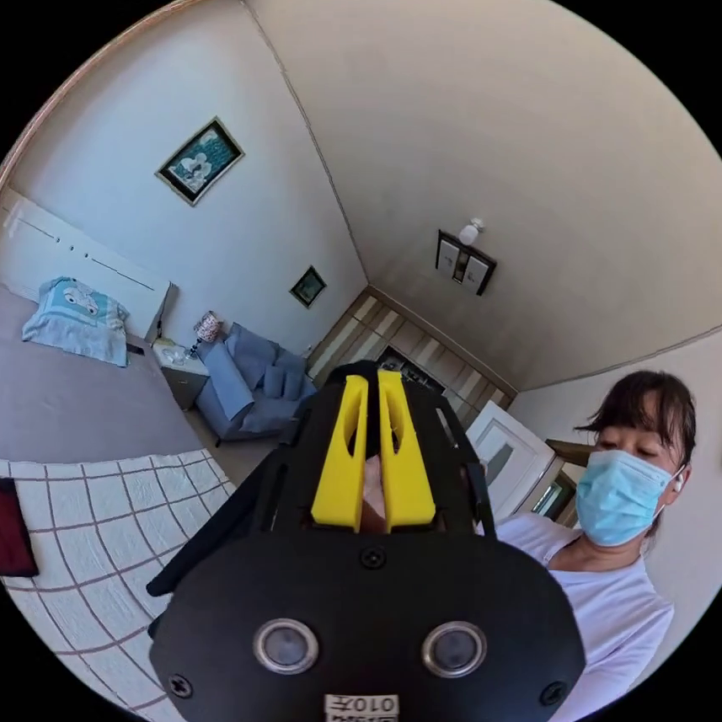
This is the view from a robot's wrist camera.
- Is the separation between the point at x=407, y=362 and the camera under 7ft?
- no
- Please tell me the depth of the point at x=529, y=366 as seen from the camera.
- 9.9ft
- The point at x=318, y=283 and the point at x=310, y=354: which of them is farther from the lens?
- the point at x=310, y=354
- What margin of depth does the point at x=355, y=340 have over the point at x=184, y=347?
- 7.8ft
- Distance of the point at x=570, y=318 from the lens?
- 5.8ft
